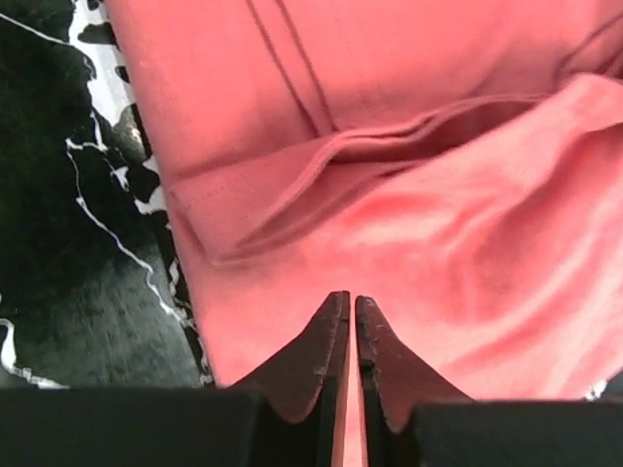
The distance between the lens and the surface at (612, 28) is 0.216 meters.
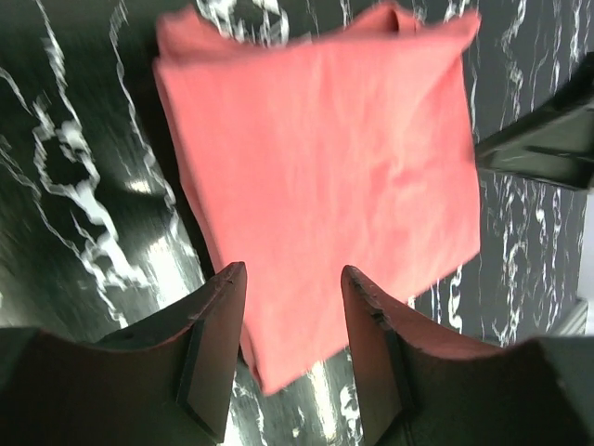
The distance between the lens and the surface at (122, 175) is 0.189 meters.
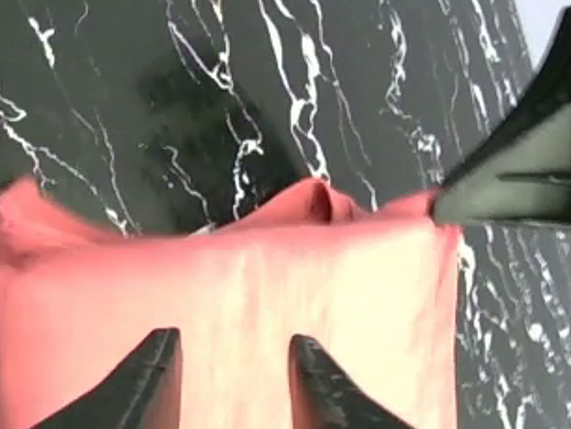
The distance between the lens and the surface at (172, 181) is 0.271 meters.
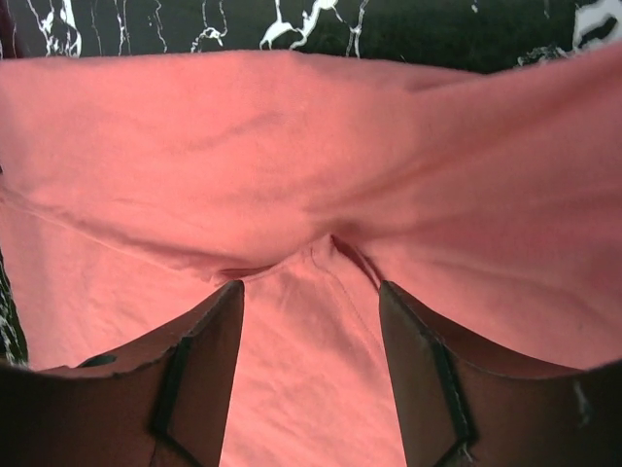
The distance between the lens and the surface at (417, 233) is 0.170 meters.
